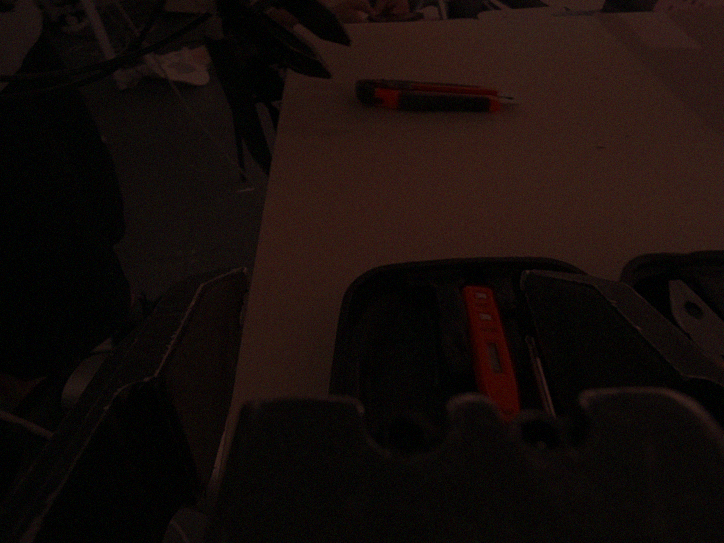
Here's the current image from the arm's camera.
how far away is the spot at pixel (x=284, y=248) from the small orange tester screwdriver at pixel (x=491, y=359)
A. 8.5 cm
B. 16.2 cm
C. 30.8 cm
B. 16.2 cm
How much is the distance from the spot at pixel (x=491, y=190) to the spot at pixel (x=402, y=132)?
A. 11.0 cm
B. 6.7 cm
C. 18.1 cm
A. 11.0 cm
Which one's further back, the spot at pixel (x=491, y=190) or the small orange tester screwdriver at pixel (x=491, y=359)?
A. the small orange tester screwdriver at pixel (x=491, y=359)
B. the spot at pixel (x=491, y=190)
B. the spot at pixel (x=491, y=190)
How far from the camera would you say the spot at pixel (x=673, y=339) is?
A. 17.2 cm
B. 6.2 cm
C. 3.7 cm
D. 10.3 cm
B. 6.2 cm
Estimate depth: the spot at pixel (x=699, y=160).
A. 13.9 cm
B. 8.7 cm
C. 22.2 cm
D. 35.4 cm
D. 35.4 cm
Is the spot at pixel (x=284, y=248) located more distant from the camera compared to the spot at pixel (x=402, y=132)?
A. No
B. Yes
A. No
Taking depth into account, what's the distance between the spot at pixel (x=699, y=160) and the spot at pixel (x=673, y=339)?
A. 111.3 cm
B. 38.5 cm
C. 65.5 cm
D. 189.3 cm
B. 38.5 cm
